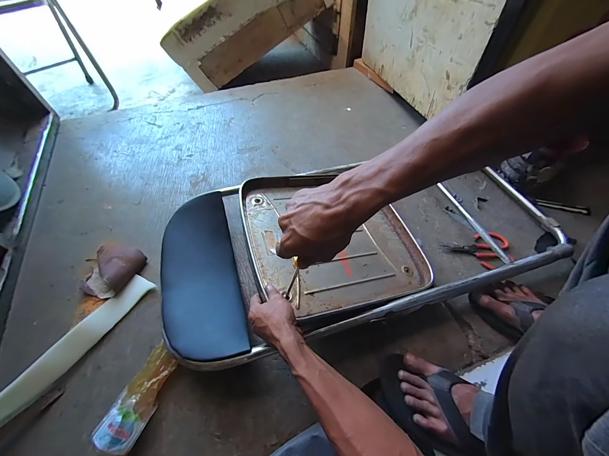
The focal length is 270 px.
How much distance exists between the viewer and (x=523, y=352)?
0.789 feet

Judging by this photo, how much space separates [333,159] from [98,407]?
81.8 centimetres

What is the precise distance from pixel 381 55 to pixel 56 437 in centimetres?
136.4

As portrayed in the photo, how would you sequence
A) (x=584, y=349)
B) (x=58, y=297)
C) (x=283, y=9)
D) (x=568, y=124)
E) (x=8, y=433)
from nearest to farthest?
(x=584, y=349) → (x=568, y=124) → (x=8, y=433) → (x=58, y=297) → (x=283, y=9)

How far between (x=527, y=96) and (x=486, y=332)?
0.516 meters

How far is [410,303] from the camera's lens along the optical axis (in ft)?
1.691

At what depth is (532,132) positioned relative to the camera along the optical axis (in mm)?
218

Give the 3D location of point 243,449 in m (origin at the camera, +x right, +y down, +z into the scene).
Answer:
(-0.105, 0.385, 0.461)

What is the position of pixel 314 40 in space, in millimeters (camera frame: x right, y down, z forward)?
(54, -1010, 1431)

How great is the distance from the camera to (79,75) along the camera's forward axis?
1.485 m

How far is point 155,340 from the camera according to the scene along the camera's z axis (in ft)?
1.870

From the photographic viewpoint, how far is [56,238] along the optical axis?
691 millimetres

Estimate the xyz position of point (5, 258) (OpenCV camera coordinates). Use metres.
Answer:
(-0.706, 0.071, 0.629)

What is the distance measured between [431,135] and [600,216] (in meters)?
0.825

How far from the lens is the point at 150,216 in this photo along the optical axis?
2.415ft

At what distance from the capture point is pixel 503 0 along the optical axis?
1.855 feet

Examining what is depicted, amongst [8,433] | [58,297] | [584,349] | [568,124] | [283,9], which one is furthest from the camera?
[283,9]

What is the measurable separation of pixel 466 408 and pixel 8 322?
3.005 ft

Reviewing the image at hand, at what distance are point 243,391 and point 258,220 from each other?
0.339 meters

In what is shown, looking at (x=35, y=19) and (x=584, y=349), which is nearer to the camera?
(x=584, y=349)

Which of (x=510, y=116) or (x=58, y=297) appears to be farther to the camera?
(x=58, y=297)

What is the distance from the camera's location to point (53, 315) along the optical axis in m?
0.585

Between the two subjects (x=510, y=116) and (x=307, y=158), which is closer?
(x=510, y=116)
